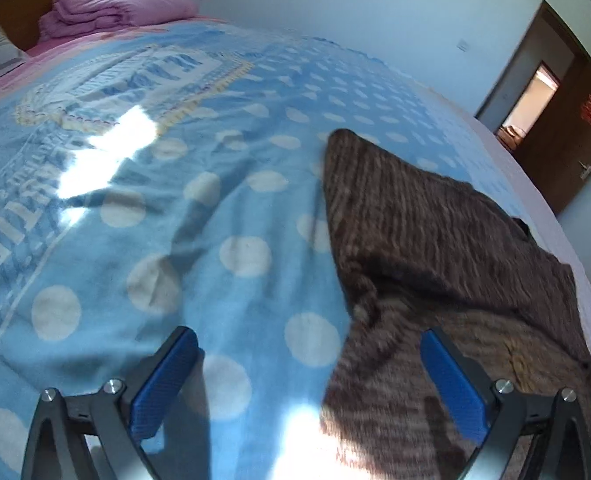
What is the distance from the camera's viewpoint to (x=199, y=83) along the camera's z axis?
26.9 cm

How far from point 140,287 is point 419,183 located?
250mm

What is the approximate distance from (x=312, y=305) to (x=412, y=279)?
0.206ft

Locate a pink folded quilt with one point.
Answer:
[118,7]

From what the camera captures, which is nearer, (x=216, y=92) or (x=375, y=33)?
(x=216, y=92)

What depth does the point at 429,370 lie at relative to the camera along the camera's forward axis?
92mm

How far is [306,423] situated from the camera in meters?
0.096

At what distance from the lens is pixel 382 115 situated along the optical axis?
15.05 inches

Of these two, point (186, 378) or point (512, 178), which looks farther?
point (512, 178)

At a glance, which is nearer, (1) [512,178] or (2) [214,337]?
(2) [214,337]

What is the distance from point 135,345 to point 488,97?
2.612m

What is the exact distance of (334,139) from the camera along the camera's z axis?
237 millimetres

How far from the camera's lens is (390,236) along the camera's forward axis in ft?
0.584

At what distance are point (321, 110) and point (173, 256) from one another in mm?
273

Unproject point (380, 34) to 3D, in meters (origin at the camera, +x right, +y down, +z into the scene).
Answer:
(0.599, -1.519, 1.471)

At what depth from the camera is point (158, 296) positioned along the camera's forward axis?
0.111 meters

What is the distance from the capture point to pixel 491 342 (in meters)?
0.145

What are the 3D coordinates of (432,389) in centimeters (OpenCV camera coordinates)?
(7.3, 8.0, 11.5)
